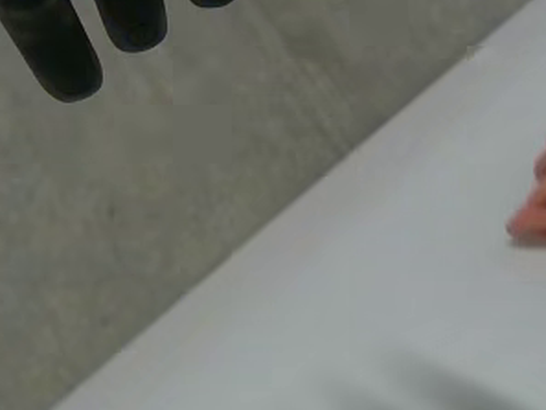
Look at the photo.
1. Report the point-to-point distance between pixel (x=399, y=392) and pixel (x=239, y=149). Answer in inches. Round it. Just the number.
17
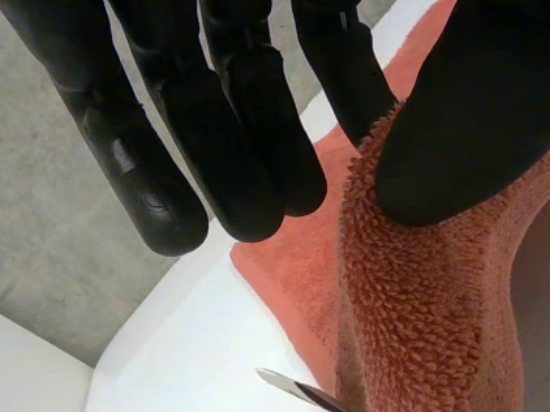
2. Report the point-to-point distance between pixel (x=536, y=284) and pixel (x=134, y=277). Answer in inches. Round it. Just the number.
22
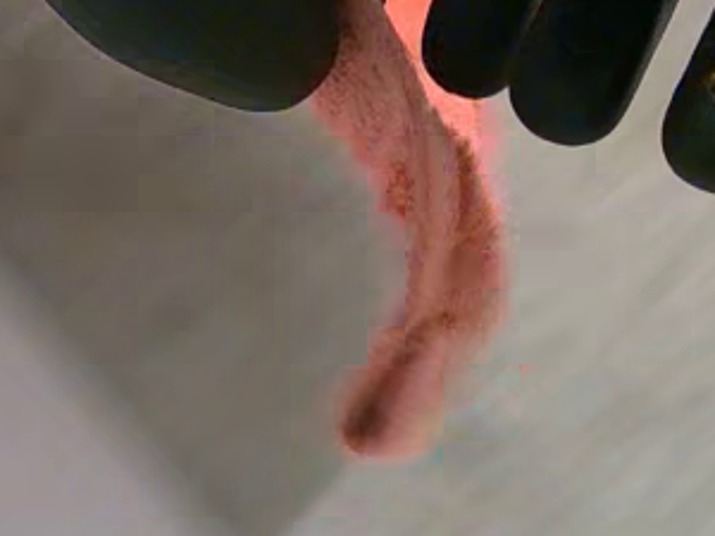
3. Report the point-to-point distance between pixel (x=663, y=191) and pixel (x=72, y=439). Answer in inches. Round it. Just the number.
15
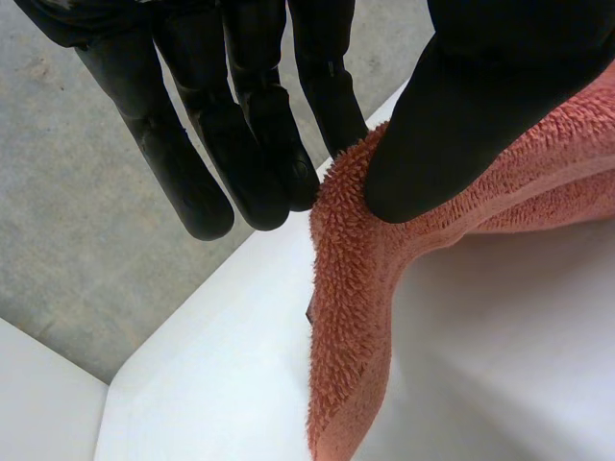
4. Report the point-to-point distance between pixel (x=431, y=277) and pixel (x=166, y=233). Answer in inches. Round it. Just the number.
20
